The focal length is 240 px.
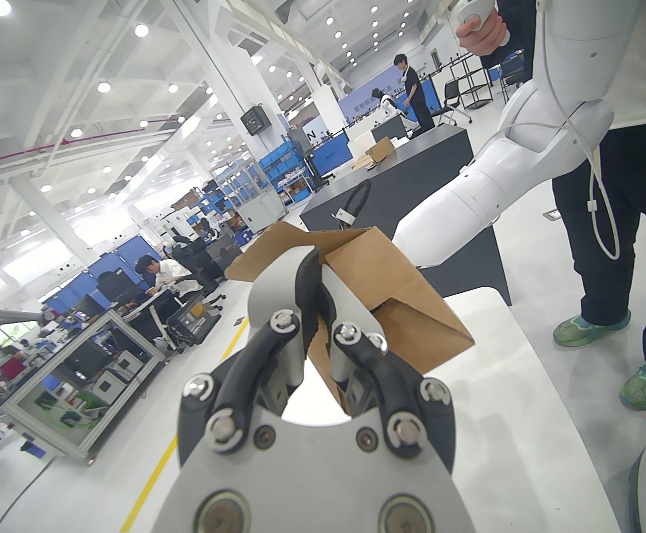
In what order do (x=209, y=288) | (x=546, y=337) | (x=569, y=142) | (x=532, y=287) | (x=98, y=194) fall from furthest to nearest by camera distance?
(x=98, y=194), (x=209, y=288), (x=532, y=287), (x=546, y=337), (x=569, y=142)

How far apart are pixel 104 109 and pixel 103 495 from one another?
5798mm

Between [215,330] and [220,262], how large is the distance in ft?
5.93

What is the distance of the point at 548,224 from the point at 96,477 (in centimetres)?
386.7

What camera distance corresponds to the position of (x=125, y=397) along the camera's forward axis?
2.34m

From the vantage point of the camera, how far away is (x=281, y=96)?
6.20m

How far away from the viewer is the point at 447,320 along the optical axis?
0.447 feet

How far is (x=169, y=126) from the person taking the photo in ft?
18.84

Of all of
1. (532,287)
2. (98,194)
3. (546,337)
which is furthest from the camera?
(98,194)

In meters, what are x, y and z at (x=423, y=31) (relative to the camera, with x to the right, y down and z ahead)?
(2.597, -5.729, 5.362)

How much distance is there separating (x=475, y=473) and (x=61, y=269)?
7093 millimetres

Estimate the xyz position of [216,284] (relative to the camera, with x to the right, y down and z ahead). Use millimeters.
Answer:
(-1763, 262, 4279)

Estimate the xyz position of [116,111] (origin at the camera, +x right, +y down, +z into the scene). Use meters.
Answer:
(-3.814, -3.045, 4.323)

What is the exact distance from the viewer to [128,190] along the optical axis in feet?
19.39

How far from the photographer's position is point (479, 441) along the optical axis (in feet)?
1.07

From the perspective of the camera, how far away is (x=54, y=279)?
4.63 meters

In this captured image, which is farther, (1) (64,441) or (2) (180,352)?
(2) (180,352)

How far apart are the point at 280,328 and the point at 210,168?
720.7 centimetres

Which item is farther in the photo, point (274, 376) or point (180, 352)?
point (180, 352)

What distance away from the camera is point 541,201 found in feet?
5.46

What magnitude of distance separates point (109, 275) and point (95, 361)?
1.01 meters

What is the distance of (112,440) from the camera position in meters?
2.09

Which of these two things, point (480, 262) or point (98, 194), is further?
point (98, 194)
